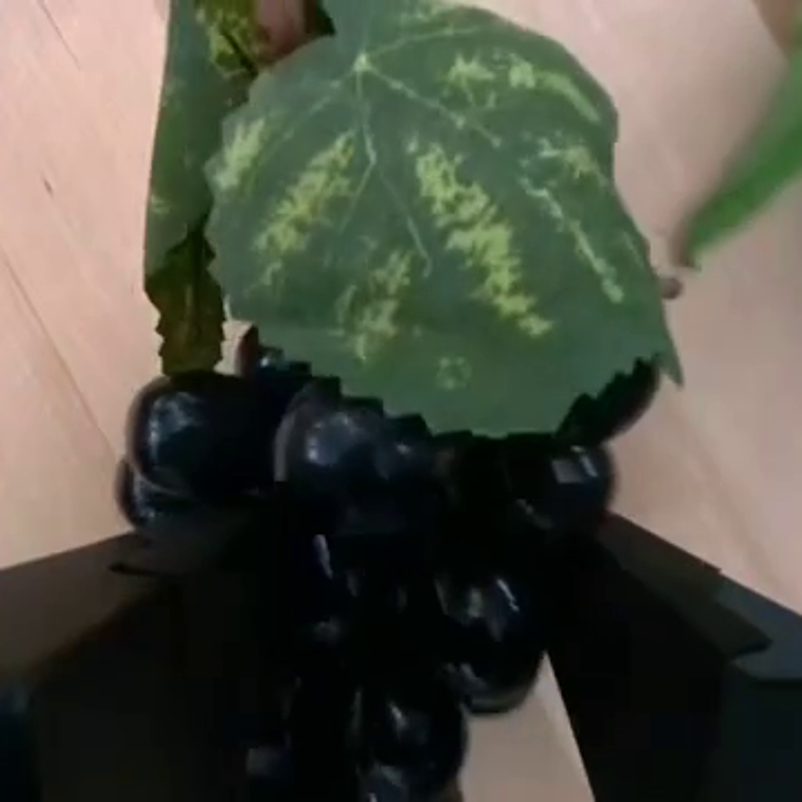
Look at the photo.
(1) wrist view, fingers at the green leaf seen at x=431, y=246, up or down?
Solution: Shift up.
